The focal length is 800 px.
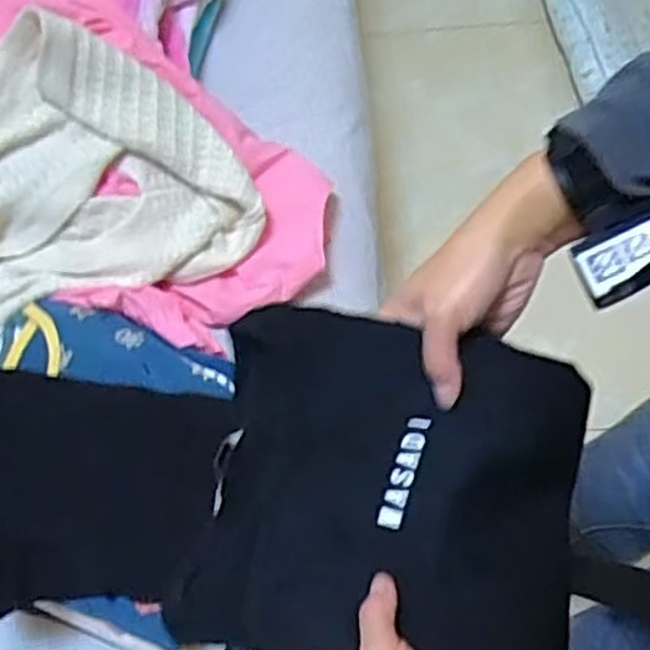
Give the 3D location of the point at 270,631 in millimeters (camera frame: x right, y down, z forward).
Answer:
(-32, 179, 450)

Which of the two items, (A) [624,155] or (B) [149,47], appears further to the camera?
(B) [149,47]

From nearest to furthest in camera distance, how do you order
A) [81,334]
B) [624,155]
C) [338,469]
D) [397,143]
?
[624,155] < [338,469] < [81,334] < [397,143]

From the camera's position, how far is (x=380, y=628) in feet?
1.340

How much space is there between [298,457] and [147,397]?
228mm

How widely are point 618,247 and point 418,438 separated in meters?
0.145

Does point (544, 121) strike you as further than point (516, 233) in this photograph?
Yes

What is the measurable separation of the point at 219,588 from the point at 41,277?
1.447 feet

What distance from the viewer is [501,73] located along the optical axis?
5.360 ft

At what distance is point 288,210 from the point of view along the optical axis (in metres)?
0.889

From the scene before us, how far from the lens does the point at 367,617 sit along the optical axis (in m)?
0.415

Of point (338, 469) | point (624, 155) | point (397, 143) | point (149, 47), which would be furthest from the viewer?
point (397, 143)

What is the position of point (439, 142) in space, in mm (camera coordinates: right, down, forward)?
(210, -338, 1588)

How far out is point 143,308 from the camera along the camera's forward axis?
0.763 metres

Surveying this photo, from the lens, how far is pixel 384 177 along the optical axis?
5.044 feet

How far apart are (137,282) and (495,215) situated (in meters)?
0.461

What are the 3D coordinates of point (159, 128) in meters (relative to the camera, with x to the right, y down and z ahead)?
(-0.165, -0.193, 0.814)

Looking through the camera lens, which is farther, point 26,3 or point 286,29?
point 286,29

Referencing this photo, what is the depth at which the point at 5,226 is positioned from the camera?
32.44 inches

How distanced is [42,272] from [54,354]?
5.02 inches

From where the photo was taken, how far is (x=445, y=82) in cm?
161.7

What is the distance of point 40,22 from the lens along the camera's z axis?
75.8cm

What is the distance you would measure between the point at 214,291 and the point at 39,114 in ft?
0.792
